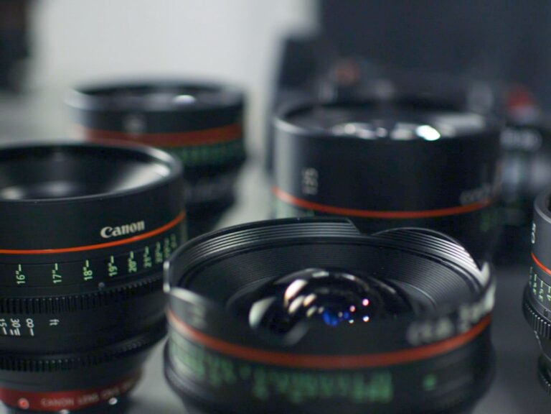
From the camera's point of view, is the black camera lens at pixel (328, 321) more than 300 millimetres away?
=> Yes
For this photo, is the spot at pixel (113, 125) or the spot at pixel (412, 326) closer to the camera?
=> spot at pixel (412, 326)
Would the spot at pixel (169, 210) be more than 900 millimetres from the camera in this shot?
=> No
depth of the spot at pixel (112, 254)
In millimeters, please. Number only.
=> 499
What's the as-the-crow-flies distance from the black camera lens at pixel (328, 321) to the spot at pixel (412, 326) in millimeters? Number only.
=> 50
